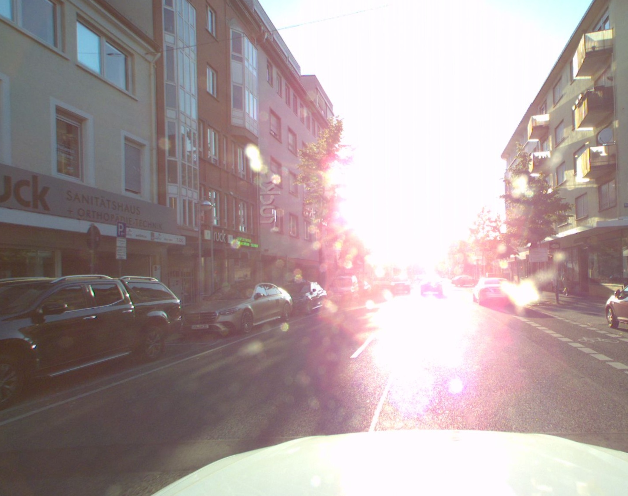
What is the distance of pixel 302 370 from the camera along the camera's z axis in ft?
23.6

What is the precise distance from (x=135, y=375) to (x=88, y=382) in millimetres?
644

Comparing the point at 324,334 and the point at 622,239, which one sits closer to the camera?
the point at 324,334

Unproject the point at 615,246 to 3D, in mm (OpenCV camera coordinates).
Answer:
(16015, -153, 19429)

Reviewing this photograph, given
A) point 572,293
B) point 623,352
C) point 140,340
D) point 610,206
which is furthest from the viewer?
point 572,293

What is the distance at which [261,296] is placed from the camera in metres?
14.3

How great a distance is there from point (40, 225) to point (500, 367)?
413 inches

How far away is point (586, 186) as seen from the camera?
75.5 feet

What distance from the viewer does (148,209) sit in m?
14.9

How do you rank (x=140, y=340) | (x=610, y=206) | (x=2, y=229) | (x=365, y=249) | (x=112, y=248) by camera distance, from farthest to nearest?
1. (x=365, y=249)
2. (x=610, y=206)
3. (x=112, y=248)
4. (x=2, y=229)
5. (x=140, y=340)

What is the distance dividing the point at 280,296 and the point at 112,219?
5.53 meters

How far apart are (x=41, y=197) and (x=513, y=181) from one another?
67.0 feet

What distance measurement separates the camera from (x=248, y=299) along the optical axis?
13.6 m

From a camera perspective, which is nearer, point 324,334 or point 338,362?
point 338,362

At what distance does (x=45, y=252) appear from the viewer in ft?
43.1

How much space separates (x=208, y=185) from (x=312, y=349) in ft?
44.0

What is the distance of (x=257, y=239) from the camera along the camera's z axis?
25771 millimetres

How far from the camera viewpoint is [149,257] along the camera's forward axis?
1681cm

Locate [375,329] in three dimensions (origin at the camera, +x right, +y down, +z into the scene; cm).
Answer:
(175, 224, 1149)

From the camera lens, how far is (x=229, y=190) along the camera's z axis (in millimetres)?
22806

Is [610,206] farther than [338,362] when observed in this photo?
Yes

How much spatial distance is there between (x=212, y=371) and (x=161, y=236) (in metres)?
8.51

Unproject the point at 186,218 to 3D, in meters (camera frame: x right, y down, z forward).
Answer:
(-5.02, -1.16, 19.75)
